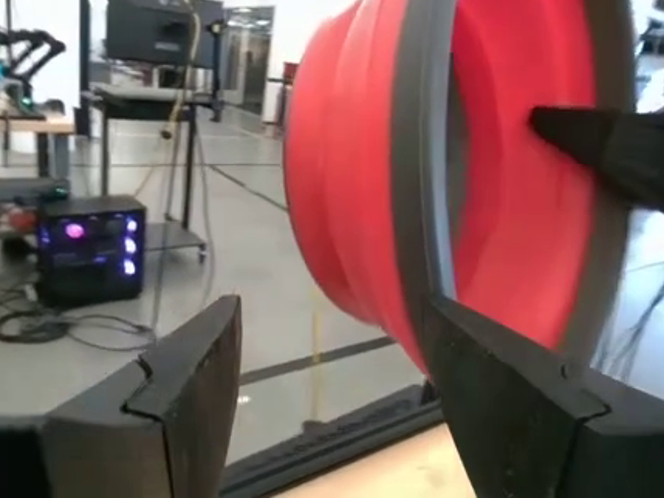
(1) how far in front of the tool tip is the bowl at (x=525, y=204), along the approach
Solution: 5.4 inches
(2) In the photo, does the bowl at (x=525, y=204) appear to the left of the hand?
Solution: no
